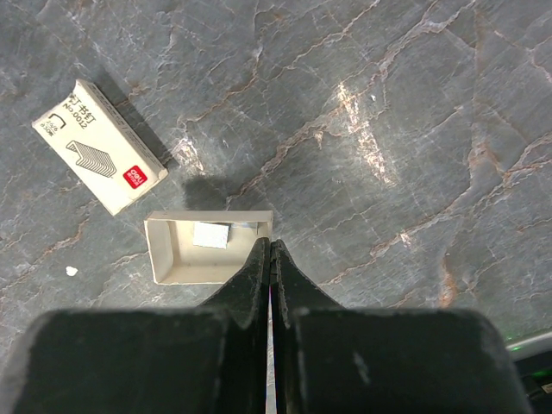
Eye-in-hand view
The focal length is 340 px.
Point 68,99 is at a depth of 5.6 inches.
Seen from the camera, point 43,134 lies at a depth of 5.9 inches.
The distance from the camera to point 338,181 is 6.4 inches.
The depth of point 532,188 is 6.2 inches.
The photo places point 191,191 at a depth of 6.7 inches.
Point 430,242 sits 6.7 inches from the camera.
